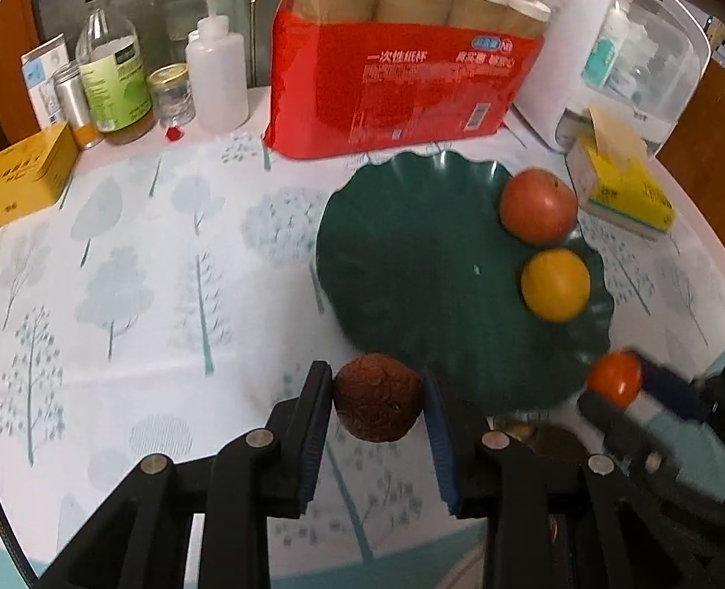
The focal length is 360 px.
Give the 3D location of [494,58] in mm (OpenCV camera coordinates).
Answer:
(124, -223, 265)

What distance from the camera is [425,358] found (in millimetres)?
222

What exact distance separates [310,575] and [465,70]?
40.6 centimetres

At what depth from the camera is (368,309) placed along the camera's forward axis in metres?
0.232

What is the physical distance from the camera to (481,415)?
3.60 inches

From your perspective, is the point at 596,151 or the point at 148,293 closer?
the point at 148,293

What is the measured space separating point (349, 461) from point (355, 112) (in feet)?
0.890

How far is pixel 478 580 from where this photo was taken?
154mm

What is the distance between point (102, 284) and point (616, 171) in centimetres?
51.1

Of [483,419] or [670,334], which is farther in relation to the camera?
[670,334]

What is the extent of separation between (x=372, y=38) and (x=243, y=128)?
19.4 cm

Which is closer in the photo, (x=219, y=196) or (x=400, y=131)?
(x=219, y=196)

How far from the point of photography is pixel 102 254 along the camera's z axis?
24.3 centimetres

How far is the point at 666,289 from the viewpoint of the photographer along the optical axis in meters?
0.296

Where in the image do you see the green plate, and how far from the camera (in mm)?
(414,262), 265 mm

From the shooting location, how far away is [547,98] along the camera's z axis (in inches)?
13.82

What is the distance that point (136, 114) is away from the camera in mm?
303

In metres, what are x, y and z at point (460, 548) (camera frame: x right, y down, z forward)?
(0.057, 0.152, 0.166)
